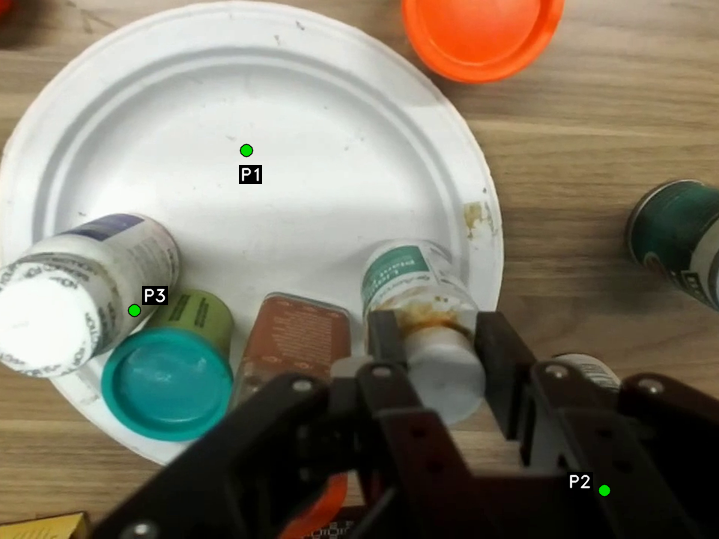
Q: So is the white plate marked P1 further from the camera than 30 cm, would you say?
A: no
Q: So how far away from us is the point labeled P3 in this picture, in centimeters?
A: 19.4 cm
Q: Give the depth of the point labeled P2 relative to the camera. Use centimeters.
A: 8.4 cm
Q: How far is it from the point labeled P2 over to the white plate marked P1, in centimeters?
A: 19.6 cm
